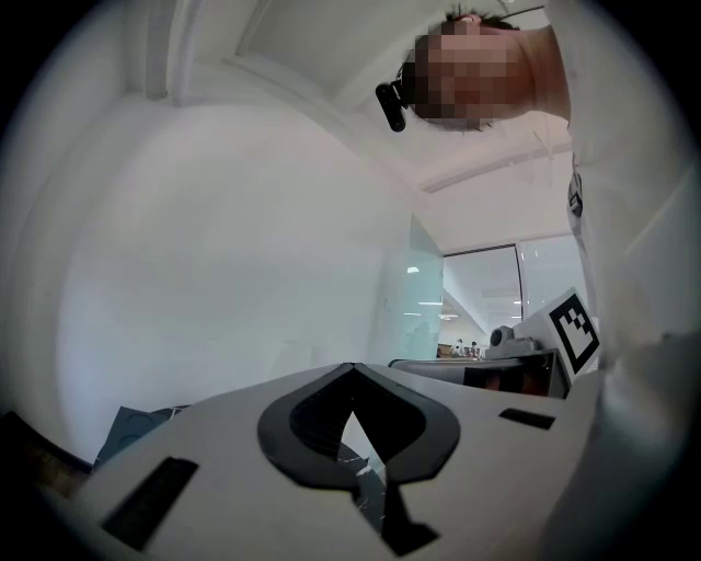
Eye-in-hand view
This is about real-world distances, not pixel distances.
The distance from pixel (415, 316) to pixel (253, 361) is 126.1 centimetres.
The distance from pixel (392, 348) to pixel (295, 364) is 86.6 centimetres.
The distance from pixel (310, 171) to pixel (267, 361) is 110.0 centimetres.
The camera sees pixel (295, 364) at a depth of 55.0 centimetres.
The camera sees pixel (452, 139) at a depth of 147.7 centimetres.
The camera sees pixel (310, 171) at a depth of 91.7 centimetres.
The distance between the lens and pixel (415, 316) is 139.2 centimetres.
